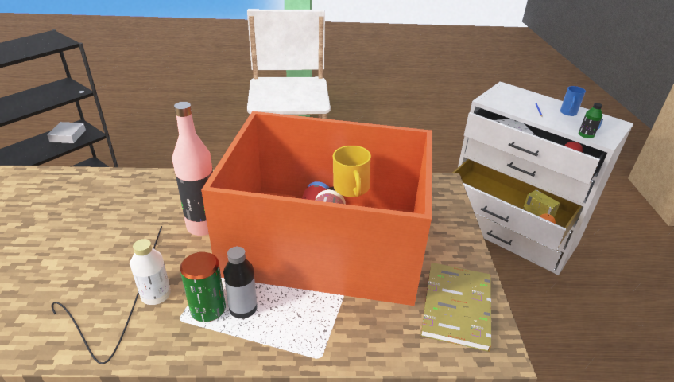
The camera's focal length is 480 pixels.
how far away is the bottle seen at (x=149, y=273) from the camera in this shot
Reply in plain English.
It's about 34.3 inches away.
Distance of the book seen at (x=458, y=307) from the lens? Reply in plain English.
I'd estimate 36.1 inches.
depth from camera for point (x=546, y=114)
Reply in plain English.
It's about 81.8 inches away.
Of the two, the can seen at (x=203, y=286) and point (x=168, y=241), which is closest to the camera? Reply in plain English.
The can seen at (x=203, y=286), I think.
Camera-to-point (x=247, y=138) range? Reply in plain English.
Approximately 40.9 inches.
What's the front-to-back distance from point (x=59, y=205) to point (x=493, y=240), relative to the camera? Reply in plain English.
Roughly 50.3 inches farther from the camera.
